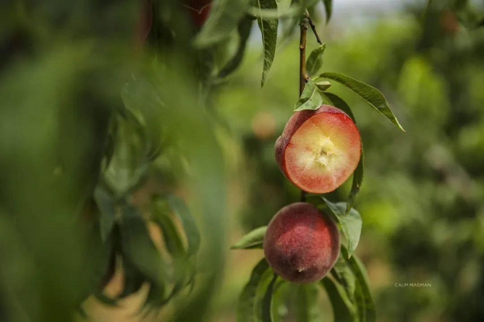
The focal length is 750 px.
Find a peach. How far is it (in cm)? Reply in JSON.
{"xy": [319, 149], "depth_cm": 58.8}
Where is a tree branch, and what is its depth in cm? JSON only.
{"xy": [302, 65], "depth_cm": 58.4}
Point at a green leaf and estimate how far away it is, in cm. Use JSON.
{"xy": [360, 163], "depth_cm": 58.0}
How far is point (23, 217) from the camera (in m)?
0.371
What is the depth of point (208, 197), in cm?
38.2
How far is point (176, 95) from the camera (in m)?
0.393
